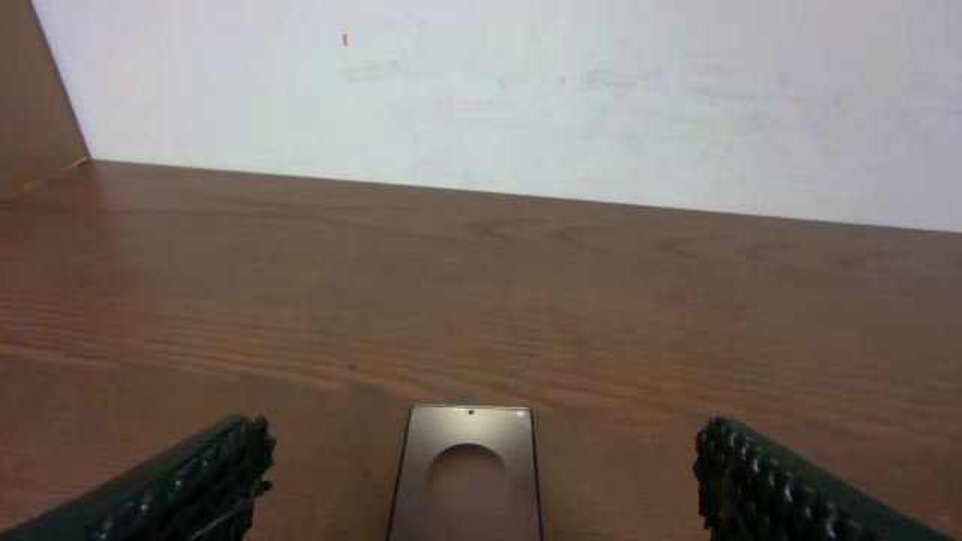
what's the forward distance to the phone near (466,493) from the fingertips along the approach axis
Roughly 4.4 inches
